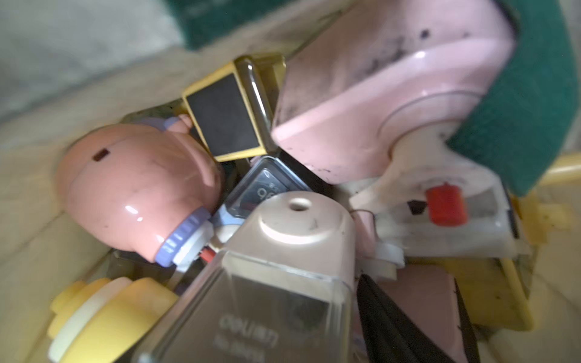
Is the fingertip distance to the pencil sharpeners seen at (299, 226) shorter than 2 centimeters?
No

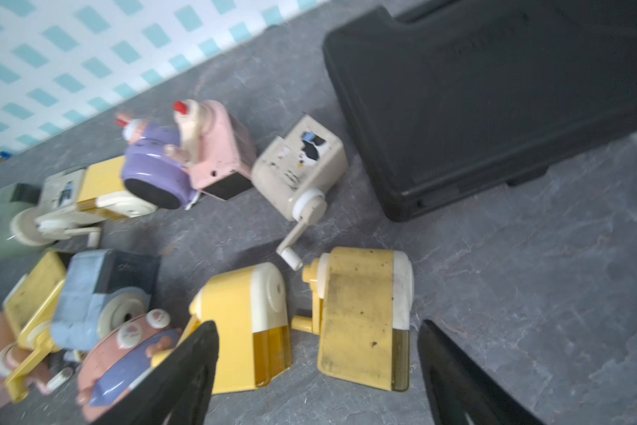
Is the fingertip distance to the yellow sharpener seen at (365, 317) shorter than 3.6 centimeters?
No

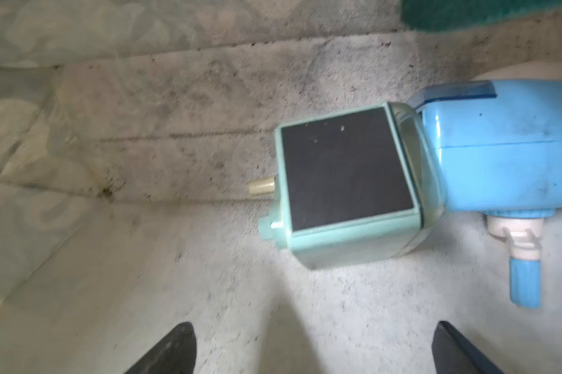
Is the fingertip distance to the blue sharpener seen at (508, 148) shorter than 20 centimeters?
Yes

